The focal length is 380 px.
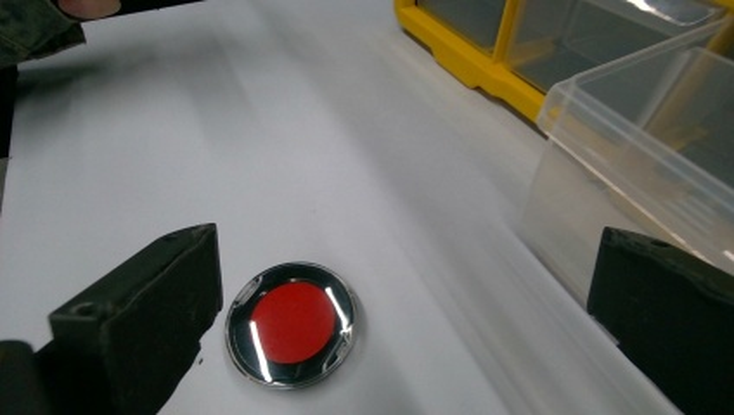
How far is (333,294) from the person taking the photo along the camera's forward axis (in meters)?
0.19

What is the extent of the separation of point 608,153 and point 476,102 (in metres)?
0.18

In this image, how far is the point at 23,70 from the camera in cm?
34.1

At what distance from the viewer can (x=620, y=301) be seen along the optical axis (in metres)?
0.07

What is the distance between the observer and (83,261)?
0.688 feet

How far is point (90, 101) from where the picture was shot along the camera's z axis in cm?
30.9

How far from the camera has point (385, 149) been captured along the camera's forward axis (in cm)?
26.2

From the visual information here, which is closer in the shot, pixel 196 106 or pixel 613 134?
pixel 613 134

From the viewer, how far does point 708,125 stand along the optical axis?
157 mm

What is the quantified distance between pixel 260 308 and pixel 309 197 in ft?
0.26

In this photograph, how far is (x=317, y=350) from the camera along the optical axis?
0.17m

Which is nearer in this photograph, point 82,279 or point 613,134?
point 613,134

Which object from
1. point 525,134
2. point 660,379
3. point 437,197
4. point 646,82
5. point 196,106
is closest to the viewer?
point 660,379

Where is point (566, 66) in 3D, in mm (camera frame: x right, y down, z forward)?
(128, -90, 237)

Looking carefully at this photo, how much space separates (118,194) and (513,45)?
288 mm

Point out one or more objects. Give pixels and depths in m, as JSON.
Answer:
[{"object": "disc", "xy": [291, 322], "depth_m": 0.179}, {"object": "drawer", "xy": [641, 147], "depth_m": 0.114}]

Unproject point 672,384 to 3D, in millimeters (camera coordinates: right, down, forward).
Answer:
(53, 30, 64)

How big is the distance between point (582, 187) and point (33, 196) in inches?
12.46
